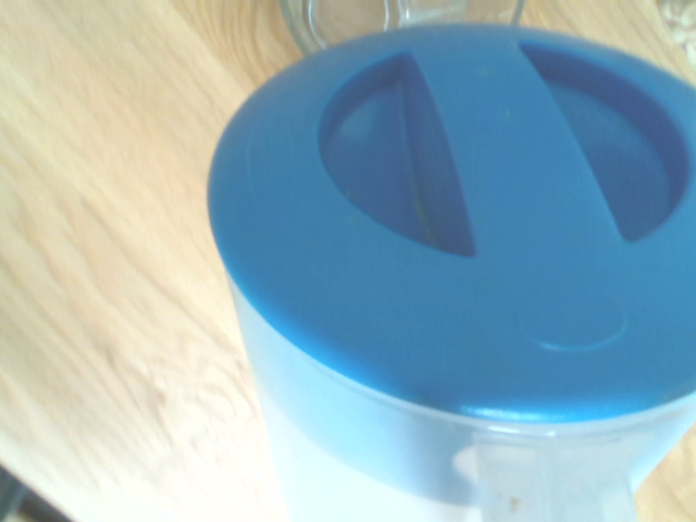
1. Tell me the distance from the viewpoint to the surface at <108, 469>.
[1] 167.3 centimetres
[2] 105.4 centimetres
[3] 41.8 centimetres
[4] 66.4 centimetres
[3]
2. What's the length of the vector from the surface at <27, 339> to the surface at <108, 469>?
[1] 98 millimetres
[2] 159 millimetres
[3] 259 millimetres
[1]
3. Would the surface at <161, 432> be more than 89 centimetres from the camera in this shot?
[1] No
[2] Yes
[1]
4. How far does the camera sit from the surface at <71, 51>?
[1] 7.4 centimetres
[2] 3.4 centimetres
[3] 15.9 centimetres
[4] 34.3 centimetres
[4]
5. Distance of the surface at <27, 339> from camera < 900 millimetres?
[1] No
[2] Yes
[2]
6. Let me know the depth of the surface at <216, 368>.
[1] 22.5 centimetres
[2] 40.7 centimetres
[2]
